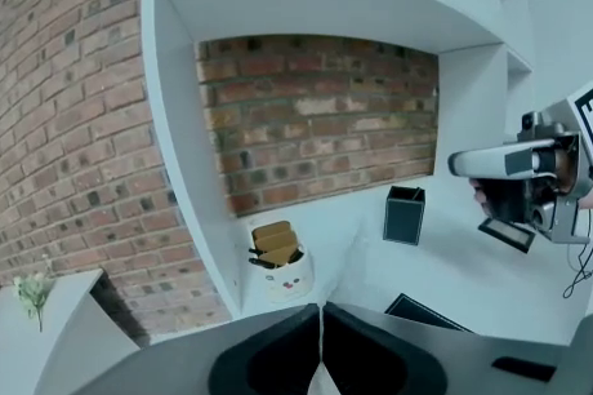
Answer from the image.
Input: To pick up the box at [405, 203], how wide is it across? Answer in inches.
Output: 3.2
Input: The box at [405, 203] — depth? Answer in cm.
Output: 40.3
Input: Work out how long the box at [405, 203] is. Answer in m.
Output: 0.134
